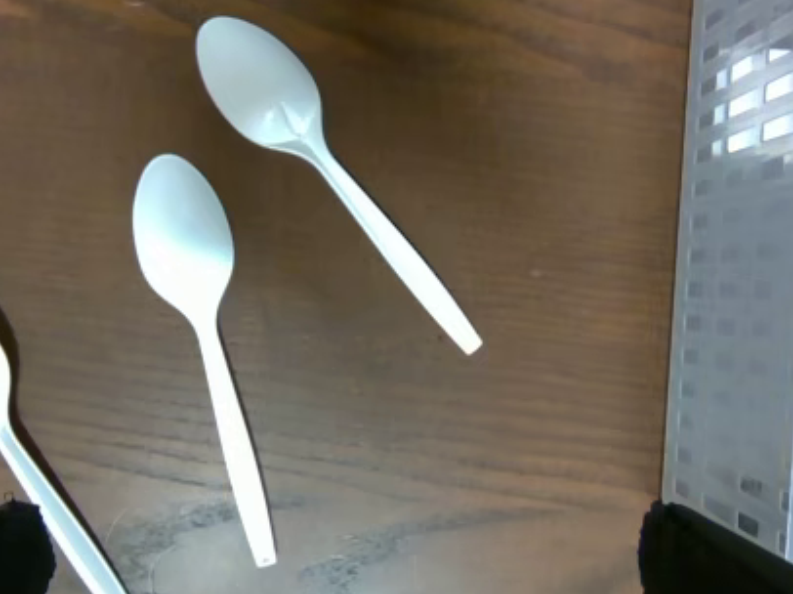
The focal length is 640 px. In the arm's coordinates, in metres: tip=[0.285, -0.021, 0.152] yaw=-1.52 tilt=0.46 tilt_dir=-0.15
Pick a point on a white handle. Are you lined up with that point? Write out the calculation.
White handle: pixel (229, 419)
Spot straight below the gripper: (294, 393)
Gap right in the picture ≈ -0.027 m
Gap up in the picture ≈ -0.010 m
Picture right, in the arm's axes = (cos(yaw), sin(yaw)) = (cos(-1.52), sin(-1.52)) = (0.051, -0.999)
Picture up, in the arm's axes = (-sin(yaw), cos(yaw)) = (0.999, 0.051)
Move = gap right × picture right + gap up × picture up = -0.027 × (0.051, -0.999) + (-0.010) × (0.999, 0.051) = (-0.011, 0.026) m
New position = tip + move = (0.285, -0.021) + (-0.011, 0.026) = (0.274, 0.005) m
Length of the move = √((-0.011)² + 0.026²) = 0.028 m
Lined up (within 0.02 m)? 0.028 ≥ 0.02, so no
